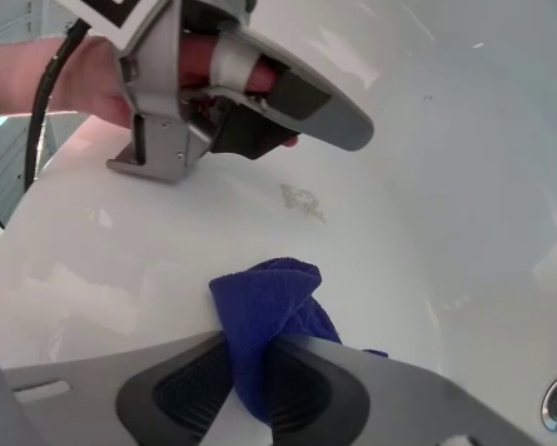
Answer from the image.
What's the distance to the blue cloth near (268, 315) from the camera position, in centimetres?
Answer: 9.5 centimetres.
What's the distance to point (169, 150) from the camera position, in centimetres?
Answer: 10.6 centimetres.
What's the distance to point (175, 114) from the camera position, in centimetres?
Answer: 7.9 centimetres.
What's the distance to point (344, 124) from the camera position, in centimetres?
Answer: 10.0 centimetres.
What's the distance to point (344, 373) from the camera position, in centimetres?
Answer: 5.7 centimetres.
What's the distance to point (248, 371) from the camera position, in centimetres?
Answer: 8.6 centimetres.
